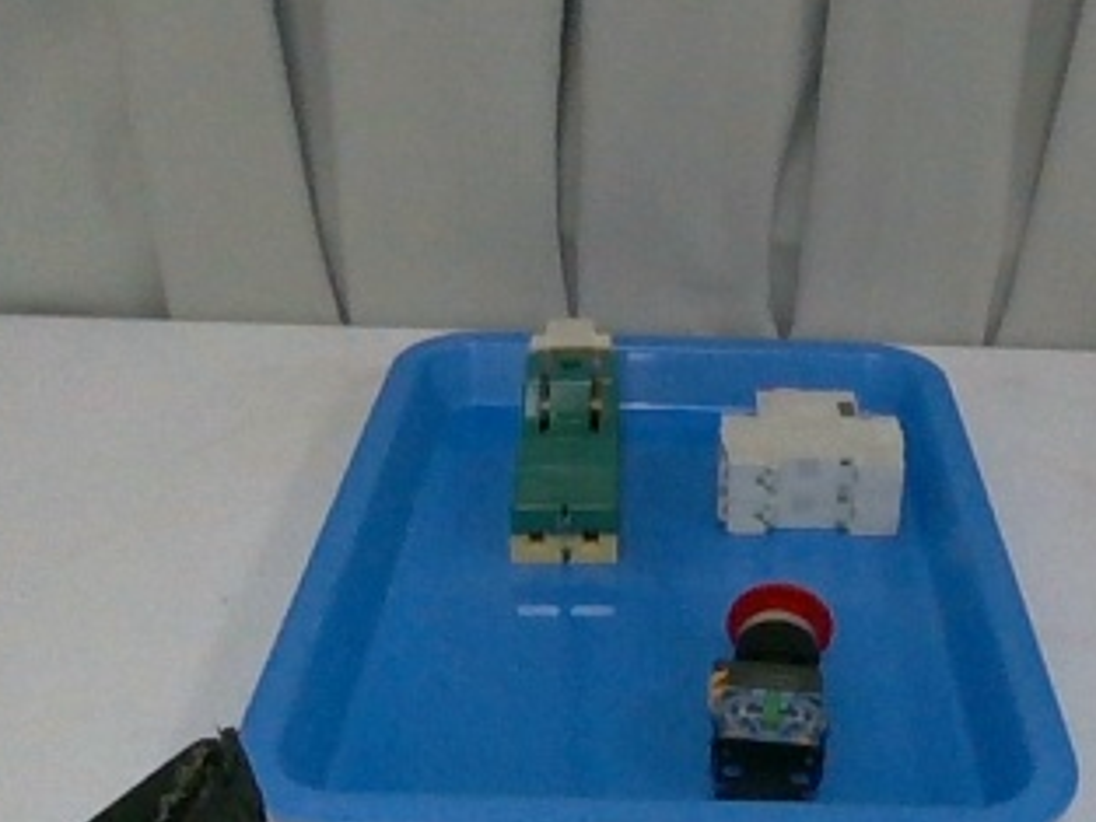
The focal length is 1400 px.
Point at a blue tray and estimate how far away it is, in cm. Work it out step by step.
Location: (453, 690)
Edge pixels: (303, 580), (1020, 599)
Apparent span = √((1020 - 303)² + (599 - 580)²) = 717 px
Actual span ≈ 25.9 cm
Depth = focal length · actual span / apparent span = 1400 · 25.9 / 717 = 50.6 cm
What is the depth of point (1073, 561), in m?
0.586
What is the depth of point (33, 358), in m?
0.715
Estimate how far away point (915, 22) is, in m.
0.642
